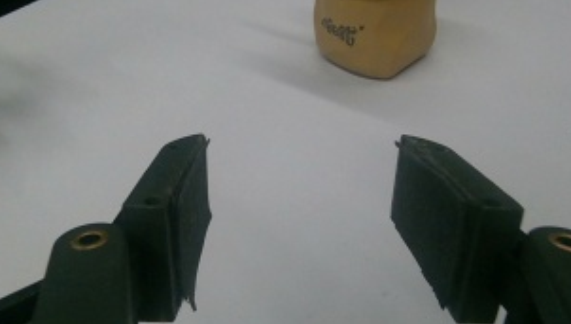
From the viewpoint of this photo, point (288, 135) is 258 millimetres away.
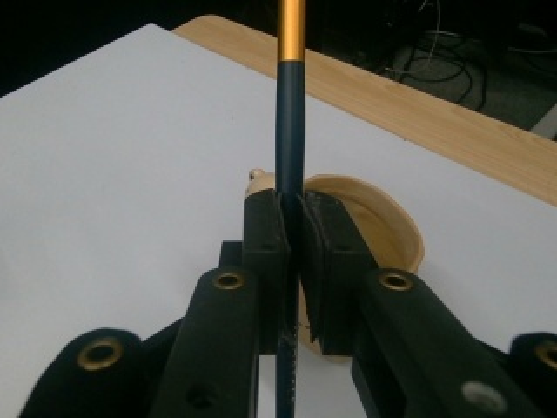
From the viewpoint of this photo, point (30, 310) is 252 millimetres away.
